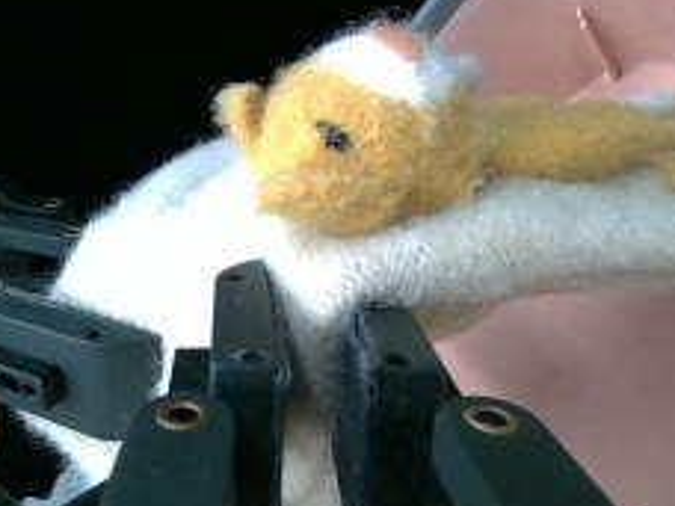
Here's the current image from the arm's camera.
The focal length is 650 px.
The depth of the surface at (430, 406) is 7.7 cm.
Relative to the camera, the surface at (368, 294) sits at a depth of 9.9 cm.
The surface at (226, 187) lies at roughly 11.6 cm from the camera.
